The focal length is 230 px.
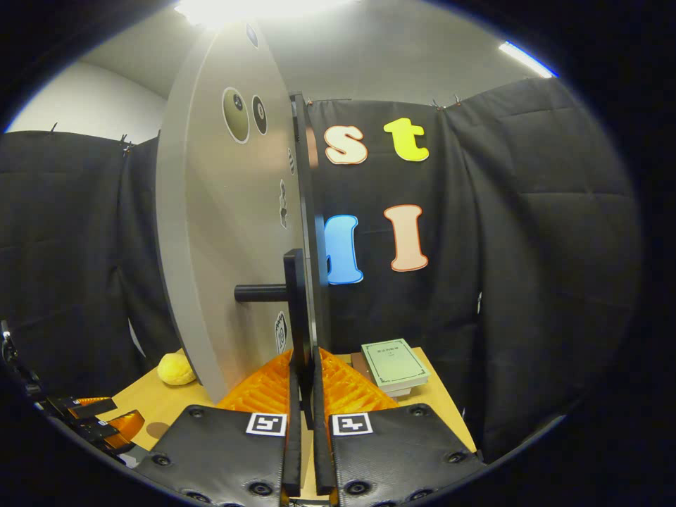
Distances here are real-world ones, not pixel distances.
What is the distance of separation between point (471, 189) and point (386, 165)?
39.8cm

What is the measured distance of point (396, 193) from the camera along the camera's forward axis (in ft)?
2.986

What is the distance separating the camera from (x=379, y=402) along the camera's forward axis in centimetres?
7.7

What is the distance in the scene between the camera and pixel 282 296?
117 mm

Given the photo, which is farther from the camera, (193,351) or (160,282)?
(160,282)

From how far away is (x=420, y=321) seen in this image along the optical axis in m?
0.947

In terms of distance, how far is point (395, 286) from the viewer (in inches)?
36.65

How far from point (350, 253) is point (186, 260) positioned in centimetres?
82.4

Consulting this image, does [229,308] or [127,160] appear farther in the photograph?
[127,160]

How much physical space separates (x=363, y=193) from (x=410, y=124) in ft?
1.695

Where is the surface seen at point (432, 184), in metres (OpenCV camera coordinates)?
(0.434, -0.351, 0.911)

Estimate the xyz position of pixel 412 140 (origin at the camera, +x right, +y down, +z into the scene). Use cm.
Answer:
(37.9, -60.4, 90.6)

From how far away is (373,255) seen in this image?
91.4cm

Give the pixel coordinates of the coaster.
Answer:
[158, 429]

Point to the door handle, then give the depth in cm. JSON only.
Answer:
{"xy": [297, 310], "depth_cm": 10.5}

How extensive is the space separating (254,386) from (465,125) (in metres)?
1.214

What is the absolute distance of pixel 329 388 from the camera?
3.47 inches

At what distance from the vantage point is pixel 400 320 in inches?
37.12

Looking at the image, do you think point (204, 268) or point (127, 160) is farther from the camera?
point (127, 160)
